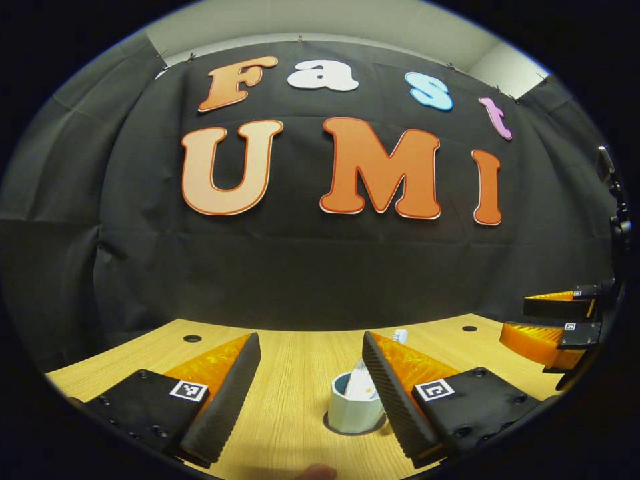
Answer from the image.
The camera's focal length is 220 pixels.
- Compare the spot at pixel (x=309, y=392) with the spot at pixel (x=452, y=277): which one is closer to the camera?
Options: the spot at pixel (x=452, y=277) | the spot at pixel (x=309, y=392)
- the spot at pixel (x=309, y=392)
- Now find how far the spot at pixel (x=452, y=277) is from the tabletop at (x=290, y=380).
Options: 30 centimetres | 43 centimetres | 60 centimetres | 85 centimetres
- 60 centimetres
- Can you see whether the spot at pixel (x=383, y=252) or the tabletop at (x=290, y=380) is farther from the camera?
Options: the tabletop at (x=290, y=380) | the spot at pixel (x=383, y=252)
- the spot at pixel (x=383, y=252)
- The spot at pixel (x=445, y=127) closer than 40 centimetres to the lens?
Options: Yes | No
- No
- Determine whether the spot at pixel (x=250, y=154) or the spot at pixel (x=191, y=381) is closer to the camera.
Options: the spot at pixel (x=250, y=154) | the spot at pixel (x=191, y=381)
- the spot at pixel (x=191, y=381)
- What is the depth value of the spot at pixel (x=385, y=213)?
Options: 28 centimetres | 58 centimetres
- 58 centimetres
